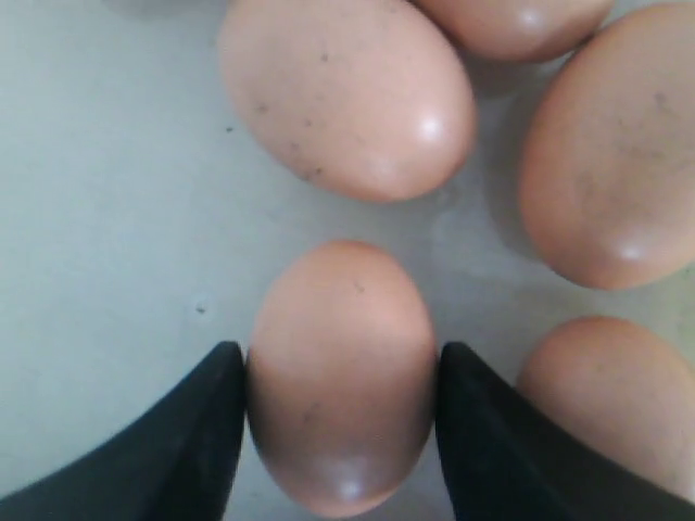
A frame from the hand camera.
In the camera picture, the jaws need to travel toward the brown egg at (343,352) by going up.
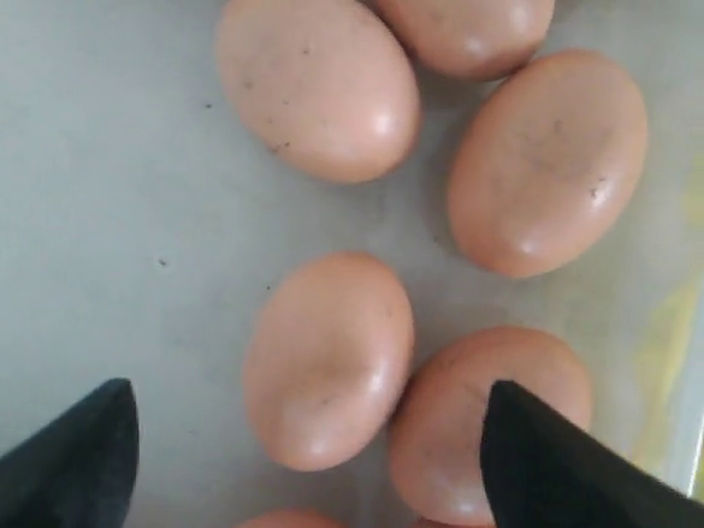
In the camera picture, the jaws need to travel toward the brown egg at (548,168) by going up.
